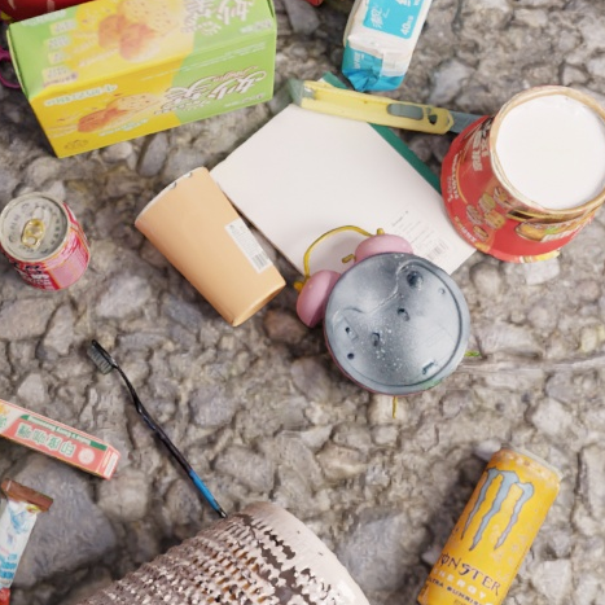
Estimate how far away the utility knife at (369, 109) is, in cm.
105.7
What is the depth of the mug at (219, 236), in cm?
100.7
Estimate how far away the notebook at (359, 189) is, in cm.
104.2
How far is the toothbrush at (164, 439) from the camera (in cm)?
99.7
